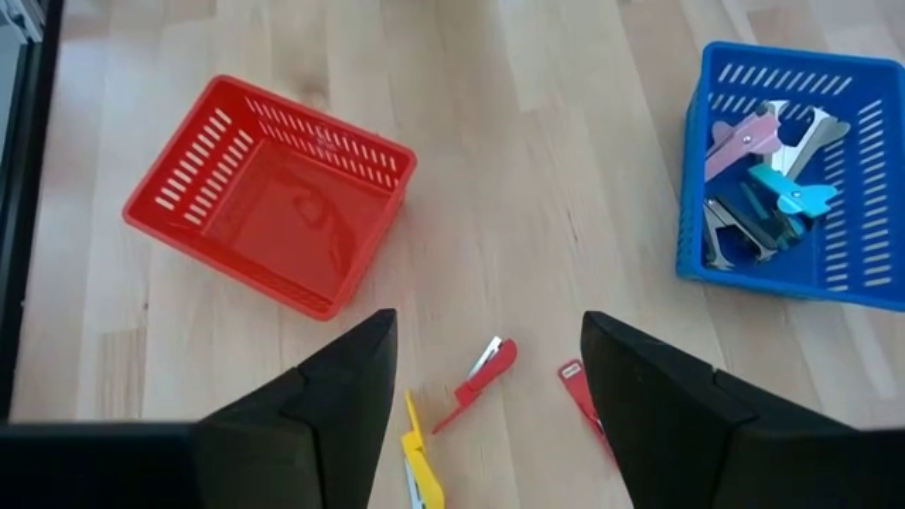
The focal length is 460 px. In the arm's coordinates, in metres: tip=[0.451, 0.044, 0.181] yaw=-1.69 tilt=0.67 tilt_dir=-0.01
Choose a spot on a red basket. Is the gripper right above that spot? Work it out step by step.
Red basket: pixel (269, 192)
Going straight down, the gripper lands at: (494, 373)
Error right in the image ≈ -0.159 m
Error up in the image ≈ 0.128 m
Image right, in the arm's axes = (cos(yaw), sin(yaw)) = (cos(-1.69), sin(-1.69)) = (-0.119, -0.993)
Image up, in the arm's axes = (-sin(yaw), cos(yaw)) = (0.993, -0.119)
Move = error right * image right + error up * image up = -0.159 * (-0.119, -0.993) + 0.128 * (0.993, -0.119) = (0.146, 0.143) m
Target = tip + move = (0.451, 0.044) + (0.146, 0.143) = (0.597, 0.187) m
Distance to move = sqrt(0.146^2 + 0.143^2) = 0.204 m
Lined up (within 0.02 m)? 0.204 >= 0.02, so no
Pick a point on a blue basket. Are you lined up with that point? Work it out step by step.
Blue basket: pixel (843, 266)
Going straight down, the gripper lands at: (494, 373)
Error right in the image ≈ 0.214 m
Error up in the image ≈ 0.061 m
Image right, in the arm's axes = (cos(yaw), sin(yaw)) = (cos(-1.69), sin(-1.69)) = (-0.119, -0.993)
Image up, in the arm's axes = (-sin(yaw), cos(yaw)) = (0.993, -0.119)
Move = error right * image right + error up * image up = 0.214 * (-0.119, -0.993) + 0.061 * (0.993, -0.119) = (0.035, -0.220) m
Target = tip + move = (0.451, 0.044) + (0.035, -0.220) = (0.486, -0.176) m
Distance to move = sqrt(0.035^2 + (-0.220)^2) = 0.223 m
Lined up (within 0.02 m)? 0.223 >= 0.02, so no
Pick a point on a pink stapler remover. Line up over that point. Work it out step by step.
Pink stapler remover: pixel (750, 139)
Going straight down, the gripper lands at: (494, 373)
Error right in the image ≈ 0.164 m
Error up in the image ≈ 0.139 m
Image right, in the arm's axes = (cos(yaw), sin(yaw)) = (cos(-1.69), sin(-1.69)) = (-0.119, -0.993)
Image up, in the arm's axes = (-sin(yaw), cos(yaw)) = (0.993, -0.119)
Move = error right * image right + error up * image up = 0.164 * (-0.119, -0.993) + 0.139 * (0.993, -0.119) = (0.119, -0.179) m
Target = tip + move = (0.451, 0.044) + (0.119, -0.179) = (0.570, -0.135) m
Distance to move = sqrt(0.119^2 + (-0.179)^2) = 0.215 m
Lined up before moving (within 0.02 m)? 0.215 >= 0.02, so no
